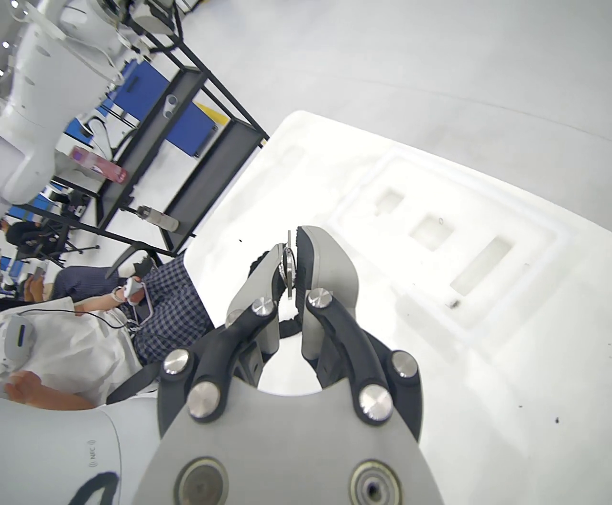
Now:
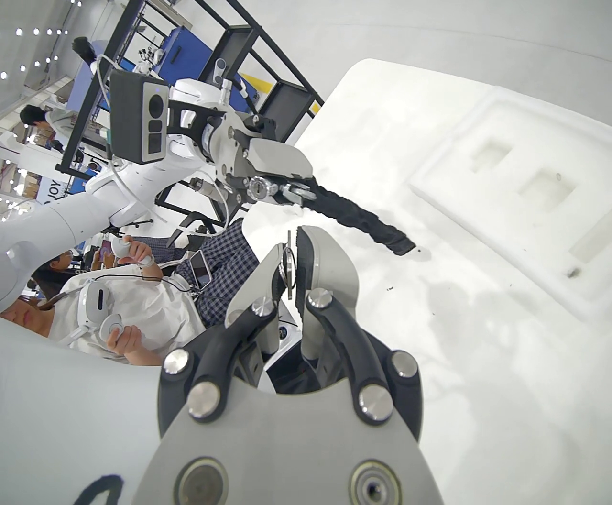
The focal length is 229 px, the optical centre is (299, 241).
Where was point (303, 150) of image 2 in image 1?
[244, 187]
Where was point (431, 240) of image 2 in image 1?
hidden
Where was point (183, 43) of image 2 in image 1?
[140, 74]
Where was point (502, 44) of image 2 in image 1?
[427, 98]
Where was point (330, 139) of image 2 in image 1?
[267, 179]
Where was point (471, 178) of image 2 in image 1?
[374, 221]
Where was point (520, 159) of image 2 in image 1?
[411, 205]
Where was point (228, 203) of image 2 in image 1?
[178, 231]
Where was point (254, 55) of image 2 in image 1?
[207, 93]
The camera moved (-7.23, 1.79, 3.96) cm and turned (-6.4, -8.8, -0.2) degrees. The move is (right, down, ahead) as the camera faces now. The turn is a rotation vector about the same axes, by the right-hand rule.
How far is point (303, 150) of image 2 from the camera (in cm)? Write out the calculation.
In image 1: (244, 187)
Lens distortion: small
With the camera's turn undone = (244, 187) rotated by (6.4, 8.8, 0.2) degrees = (279, 161)
Shift in x = 279 - 303 = -24 px
Pixels from centre = 279 - 299 = -20 px
Depth = (focal length × move right - pixels from centre × move ahead) / shift = (229 × (-7.23) - (-20) × 3.96) / (-24) = (-1655.67 - (-79.2)) / (-24) = -1576.47 / (-24) = 65.7 cm
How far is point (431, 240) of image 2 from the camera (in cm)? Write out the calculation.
In image 1: hidden, so can't triangulate
Depth by eye ≈ 39.0 cm
